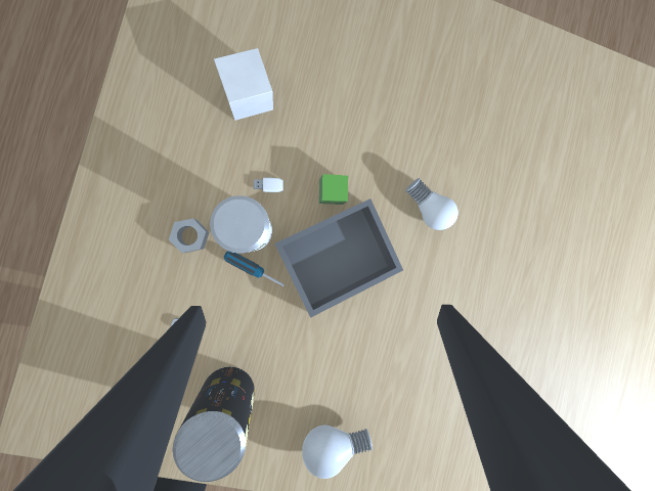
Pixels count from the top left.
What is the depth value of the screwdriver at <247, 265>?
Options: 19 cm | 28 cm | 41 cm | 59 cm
41 cm
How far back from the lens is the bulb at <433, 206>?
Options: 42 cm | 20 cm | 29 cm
42 cm
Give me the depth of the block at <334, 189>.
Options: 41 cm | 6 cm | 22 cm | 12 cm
41 cm
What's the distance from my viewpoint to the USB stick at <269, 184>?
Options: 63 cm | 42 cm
42 cm
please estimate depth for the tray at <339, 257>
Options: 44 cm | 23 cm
44 cm
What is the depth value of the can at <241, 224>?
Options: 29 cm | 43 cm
29 cm
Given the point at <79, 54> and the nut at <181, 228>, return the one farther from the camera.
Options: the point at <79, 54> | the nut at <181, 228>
the point at <79, 54>
